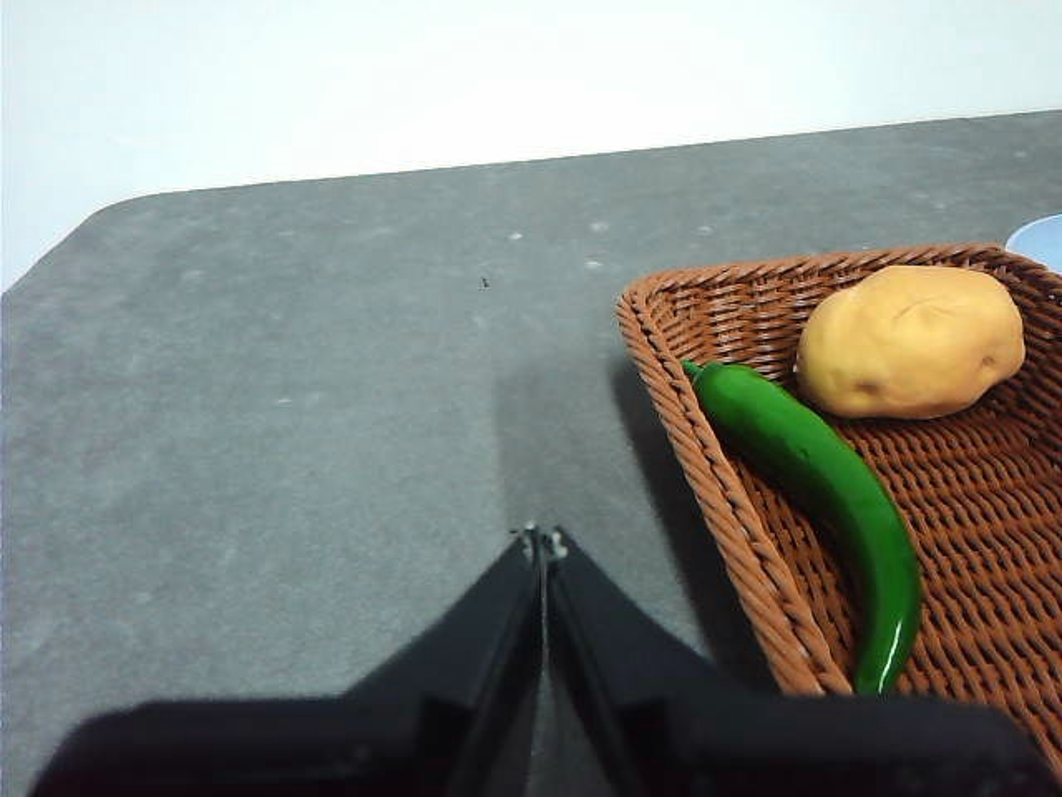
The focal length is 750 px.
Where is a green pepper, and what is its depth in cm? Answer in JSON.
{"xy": [790, 447], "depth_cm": 27.7}
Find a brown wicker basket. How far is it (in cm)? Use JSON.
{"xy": [971, 477], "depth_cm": 29.4}
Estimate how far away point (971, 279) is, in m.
0.310
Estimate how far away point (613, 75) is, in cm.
66.7
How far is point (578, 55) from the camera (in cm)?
65.4
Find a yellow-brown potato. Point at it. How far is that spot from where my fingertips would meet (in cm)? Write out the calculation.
Where the fingertips would meet: at (543, 551), depth ≈ 13.3 cm
Yellow-brown potato: at (905, 344), depth ≈ 29.2 cm
Forward = object depth − fingertip depth = 29.2 − 13.3 = 15.9 cm
Right of the fingertips ≈ 14.0 cm
Down from the fingertips ≈ -4.8 cm
Straight-line distance = √(forward² + right² + down²) = √(15.9² + 14.0² + (-4.8)²) = 21.7 cm
